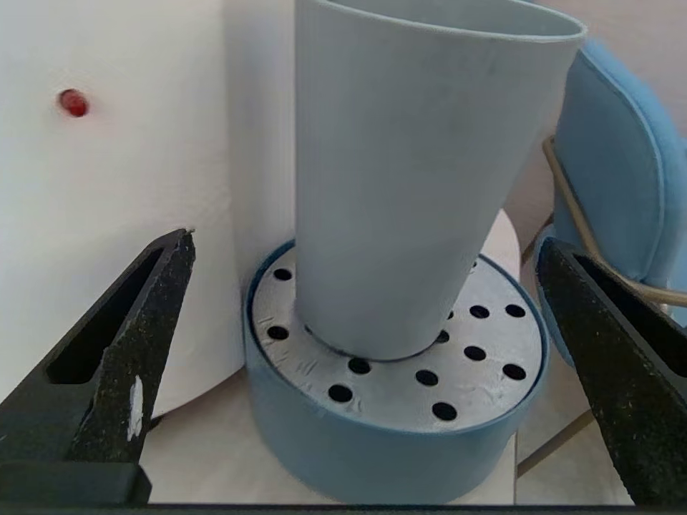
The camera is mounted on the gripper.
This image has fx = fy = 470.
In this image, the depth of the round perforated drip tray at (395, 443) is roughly 15.0 cm.
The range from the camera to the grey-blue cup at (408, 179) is 12.4 cm.
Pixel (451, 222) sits 13.6 cm from the camera.
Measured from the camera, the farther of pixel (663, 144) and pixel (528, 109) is pixel (663, 144).
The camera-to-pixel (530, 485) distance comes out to 96.7 cm.
